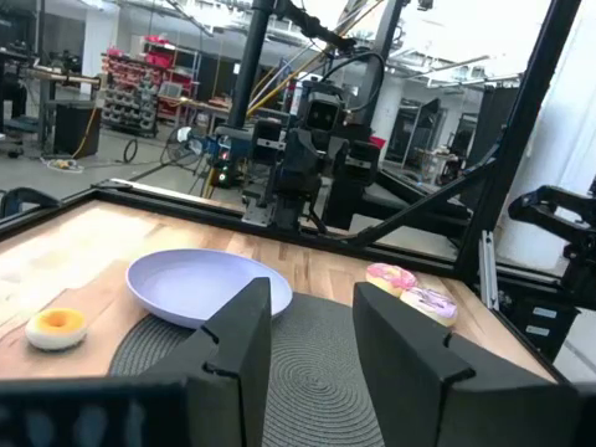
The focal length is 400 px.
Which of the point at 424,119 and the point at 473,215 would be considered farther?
the point at 424,119

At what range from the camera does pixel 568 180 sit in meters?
2.694

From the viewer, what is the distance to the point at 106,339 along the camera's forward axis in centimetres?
36.6

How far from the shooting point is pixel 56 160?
311.1cm

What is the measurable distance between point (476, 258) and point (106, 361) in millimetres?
619

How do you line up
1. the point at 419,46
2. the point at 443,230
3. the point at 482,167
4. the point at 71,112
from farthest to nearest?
the point at 419,46 → the point at 71,112 → the point at 443,230 → the point at 482,167

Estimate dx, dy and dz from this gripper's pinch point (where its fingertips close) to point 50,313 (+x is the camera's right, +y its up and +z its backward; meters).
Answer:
(-0.233, -0.063, -0.246)

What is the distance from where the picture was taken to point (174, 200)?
0.764 m

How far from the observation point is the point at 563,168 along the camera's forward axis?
8.842 ft

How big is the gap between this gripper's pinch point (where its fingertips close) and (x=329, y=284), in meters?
0.494

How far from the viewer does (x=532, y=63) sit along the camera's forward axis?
24.81 inches

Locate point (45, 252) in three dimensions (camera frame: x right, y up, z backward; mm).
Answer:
(-321, -37, -494)

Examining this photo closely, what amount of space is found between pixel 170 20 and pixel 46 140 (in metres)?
1.880

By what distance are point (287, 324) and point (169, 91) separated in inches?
163.03

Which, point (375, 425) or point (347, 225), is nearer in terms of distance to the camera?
point (375, 425)

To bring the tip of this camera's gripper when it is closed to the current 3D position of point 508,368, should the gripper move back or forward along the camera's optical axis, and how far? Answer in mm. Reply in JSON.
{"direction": "back", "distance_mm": 46}

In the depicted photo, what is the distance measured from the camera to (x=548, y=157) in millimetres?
2735

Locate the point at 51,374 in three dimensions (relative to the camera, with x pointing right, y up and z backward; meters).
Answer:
(-0.198, -0.121, -0.311)

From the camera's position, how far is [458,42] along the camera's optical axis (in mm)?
3764

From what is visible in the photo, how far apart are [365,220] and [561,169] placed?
2.301 m

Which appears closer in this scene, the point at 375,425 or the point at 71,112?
the point at 375,425

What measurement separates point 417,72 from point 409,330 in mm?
4344

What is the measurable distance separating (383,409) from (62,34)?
16.812 ft

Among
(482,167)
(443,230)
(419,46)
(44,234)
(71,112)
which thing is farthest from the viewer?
(419,46)

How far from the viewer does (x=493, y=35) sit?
11.981ft

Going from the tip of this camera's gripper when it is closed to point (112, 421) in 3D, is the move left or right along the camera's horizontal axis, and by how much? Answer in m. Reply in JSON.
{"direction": "left", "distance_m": 0.022}

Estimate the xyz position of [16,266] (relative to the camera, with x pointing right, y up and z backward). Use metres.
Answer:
(-0.327, -0.050, -0.450)
